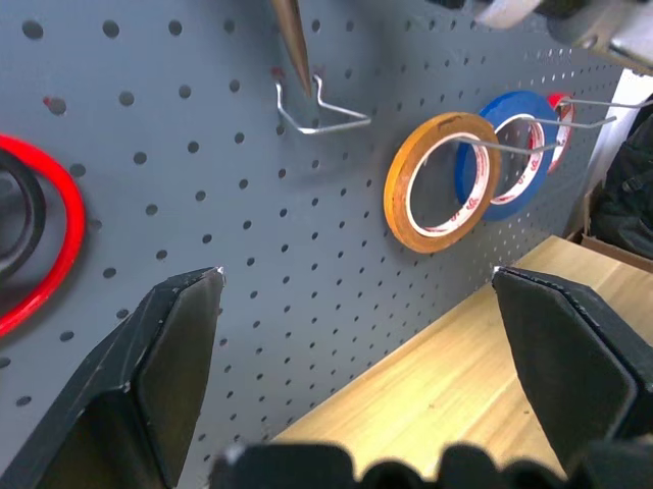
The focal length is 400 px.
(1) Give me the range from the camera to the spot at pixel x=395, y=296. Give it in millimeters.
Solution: 368 millimeters.
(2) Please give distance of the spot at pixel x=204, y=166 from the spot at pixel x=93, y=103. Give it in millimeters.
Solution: It's about 54 millimeters.
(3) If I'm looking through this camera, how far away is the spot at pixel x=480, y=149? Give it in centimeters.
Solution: I'd estimate 31.3 centimeters.
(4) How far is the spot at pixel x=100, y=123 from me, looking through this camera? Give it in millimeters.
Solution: Looks like 156 millimeters.
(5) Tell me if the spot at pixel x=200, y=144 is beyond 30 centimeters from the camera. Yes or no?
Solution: No.
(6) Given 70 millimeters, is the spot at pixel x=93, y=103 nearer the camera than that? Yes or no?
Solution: No.
